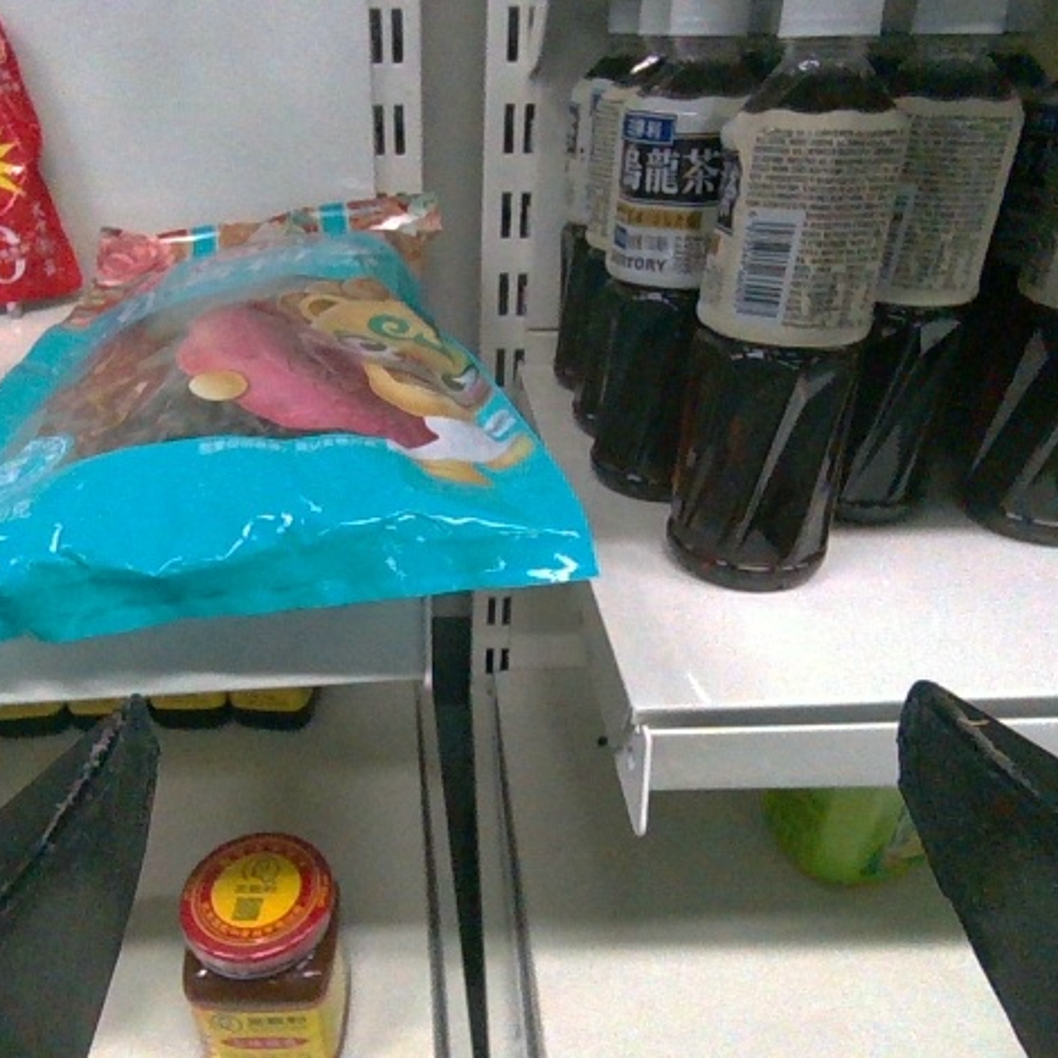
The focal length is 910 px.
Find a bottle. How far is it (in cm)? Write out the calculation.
Location: (813, 145)
Endpoints: (708, 264), (874, 297)
Size in the image = sqrt((874 - 708)^2 + (297 - 264)^2) = 169 px
Actual size: about 5.6 cm
Depth = focal length * actual size / size in the image = 910 * 5.6 / 169 = 30.2 cm
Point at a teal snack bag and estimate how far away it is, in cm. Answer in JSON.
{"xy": [248, 437], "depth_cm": 26.9}
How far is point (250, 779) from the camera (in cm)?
63.9
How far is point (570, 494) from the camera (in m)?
0.257
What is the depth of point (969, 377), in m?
0.391
